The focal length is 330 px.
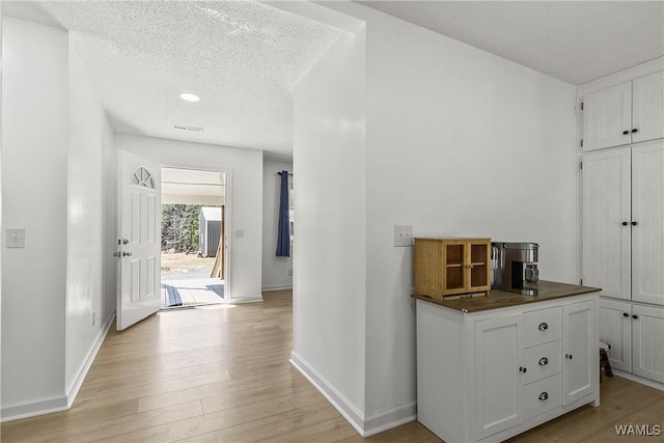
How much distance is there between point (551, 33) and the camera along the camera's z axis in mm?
2270

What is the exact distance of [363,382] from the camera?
6.53 ft

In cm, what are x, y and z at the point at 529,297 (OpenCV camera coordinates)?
(120, 46, 203)

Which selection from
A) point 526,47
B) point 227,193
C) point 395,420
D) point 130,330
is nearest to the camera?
point 395,420

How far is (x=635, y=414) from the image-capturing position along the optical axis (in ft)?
7.19

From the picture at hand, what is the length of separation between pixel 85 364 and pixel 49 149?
176 centimetres

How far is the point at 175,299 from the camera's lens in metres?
5.57

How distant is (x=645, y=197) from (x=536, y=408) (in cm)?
193

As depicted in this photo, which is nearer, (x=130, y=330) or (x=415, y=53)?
(x=415, y=53)

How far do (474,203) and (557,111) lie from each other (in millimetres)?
1383

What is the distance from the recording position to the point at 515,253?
2232 mm

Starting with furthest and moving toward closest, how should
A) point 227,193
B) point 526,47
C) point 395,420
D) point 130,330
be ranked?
point 227,193 > point 130,330 > point 526,47 > point 395,420

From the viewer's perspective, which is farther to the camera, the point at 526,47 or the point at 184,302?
the point at 184,302

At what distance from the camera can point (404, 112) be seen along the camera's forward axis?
2139 mm

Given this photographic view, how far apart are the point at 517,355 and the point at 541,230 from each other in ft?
4.43

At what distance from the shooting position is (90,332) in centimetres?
299

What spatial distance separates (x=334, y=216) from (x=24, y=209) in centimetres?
200

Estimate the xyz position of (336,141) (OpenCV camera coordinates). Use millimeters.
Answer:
(33, -559, 2332)

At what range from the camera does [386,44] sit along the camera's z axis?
2076 millimetres

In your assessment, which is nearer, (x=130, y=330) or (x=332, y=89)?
(x=332, y=89)

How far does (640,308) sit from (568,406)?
4.00 ft

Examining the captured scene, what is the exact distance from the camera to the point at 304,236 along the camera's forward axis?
2.82m

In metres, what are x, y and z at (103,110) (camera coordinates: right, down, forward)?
(-2.49, -1.21, 3.63)
